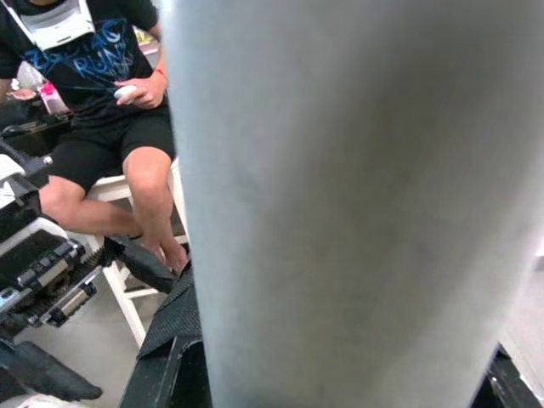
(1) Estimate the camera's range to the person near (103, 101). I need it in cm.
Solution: 99
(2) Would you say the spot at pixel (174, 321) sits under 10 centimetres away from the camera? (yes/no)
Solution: Yes
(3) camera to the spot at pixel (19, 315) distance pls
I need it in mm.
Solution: 208
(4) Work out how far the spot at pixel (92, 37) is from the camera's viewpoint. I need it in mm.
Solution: 927
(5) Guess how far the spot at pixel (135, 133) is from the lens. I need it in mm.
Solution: 1018
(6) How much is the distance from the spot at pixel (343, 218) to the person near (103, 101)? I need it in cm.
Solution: 110
